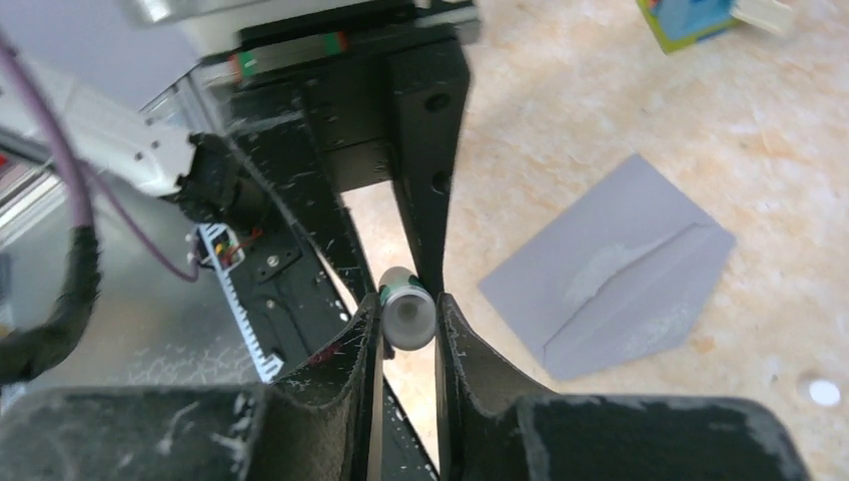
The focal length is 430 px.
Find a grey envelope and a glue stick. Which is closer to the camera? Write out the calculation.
Grey envelope: pixel (600, 291), depth: about 43.1 cm
Glue stick: pixel (407, 303), depth: about 14.0 cm
Depths: 14.0 < 43.1
Answer: glue stick
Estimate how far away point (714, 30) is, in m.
0.46
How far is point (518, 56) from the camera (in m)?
0.53
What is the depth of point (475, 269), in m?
0.48
